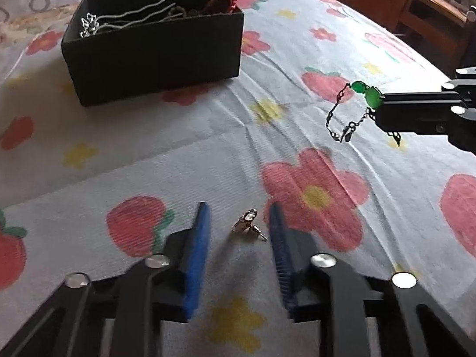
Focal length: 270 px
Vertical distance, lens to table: 12.6cm.
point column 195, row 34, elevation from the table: 4.5cm.
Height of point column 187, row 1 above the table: 3.1cm.
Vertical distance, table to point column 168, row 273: 4.3cm.
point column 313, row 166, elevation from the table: 0.0cm.
